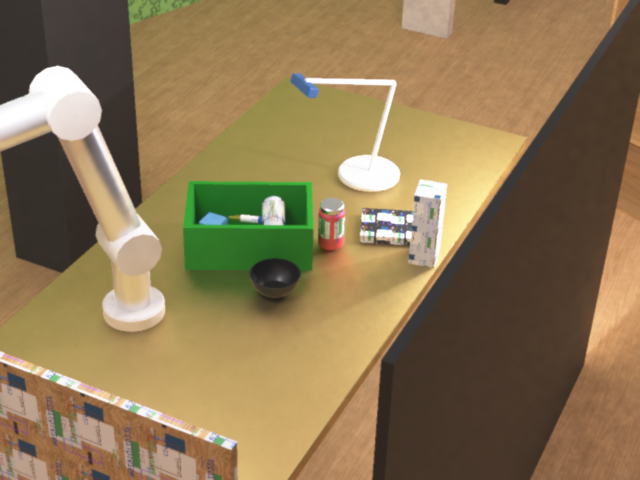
I want to know how far the surface at x=431, y=43 is from the surface at x=233, y=229. Write numbers in words. Answer: Three hundred two centimetres
Tell me how far into the scene the jar near x=331, y=224 sits, measured from the camera. Write numbers in words. Answer: Two hundred eighty-two centimetres
What's the depth of the bowl near x=275, y=277 in this frame? Write numbers in words. Answer: Two hundred seventy-six centimetres
How far apart, point to point, are the bowl near x=275, y=277 and the book near x=386, y=226? Write numbers in words. Answer: Thirty-four centimetres
I want to know how far the box near x=427, y=223 is from the camera. Write numbers in words. Answer: Two hundred seventy-five centimetres
